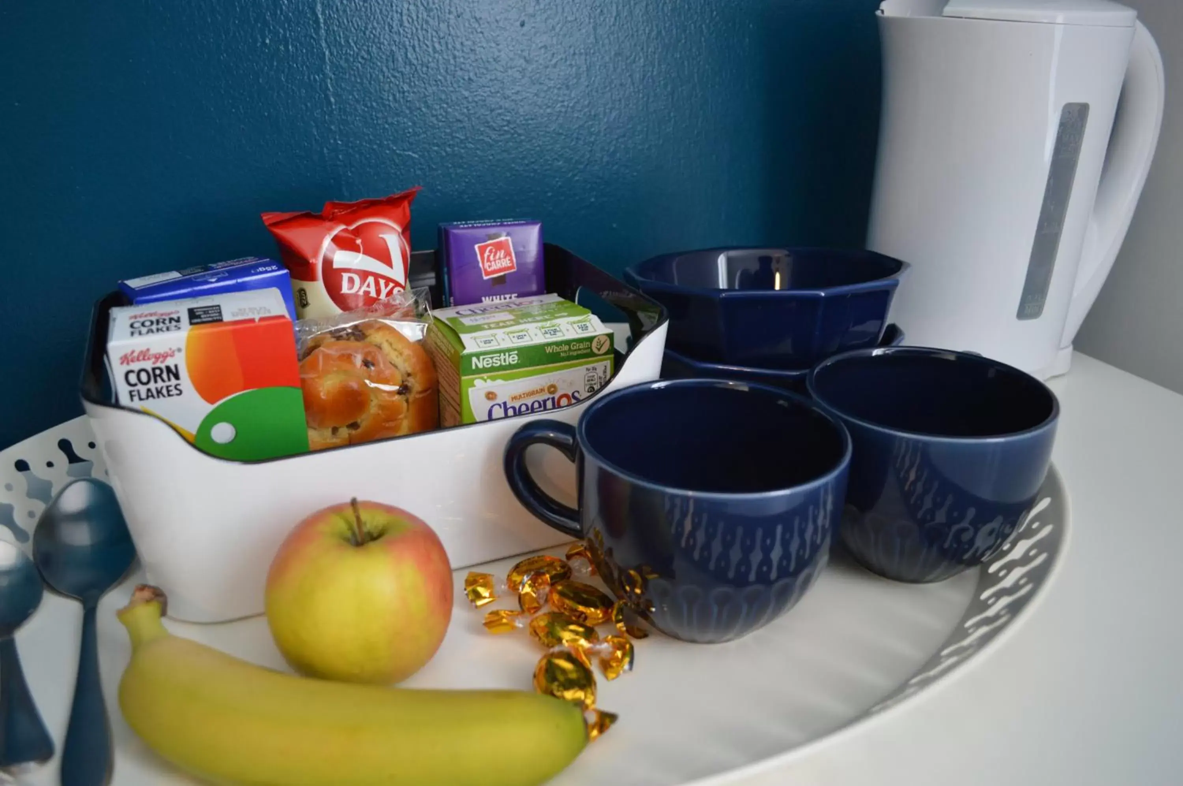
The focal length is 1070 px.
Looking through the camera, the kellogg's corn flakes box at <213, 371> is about 44.2 centimetres away.
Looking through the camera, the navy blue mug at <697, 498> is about 40.0 centimetres away.
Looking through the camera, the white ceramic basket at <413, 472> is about 46.9 centimetres away.
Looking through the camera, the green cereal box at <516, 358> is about 49.9 centimetres away.
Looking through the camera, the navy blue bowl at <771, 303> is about 53.2 centimetres away.
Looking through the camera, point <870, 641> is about 45.5 centimetres away.
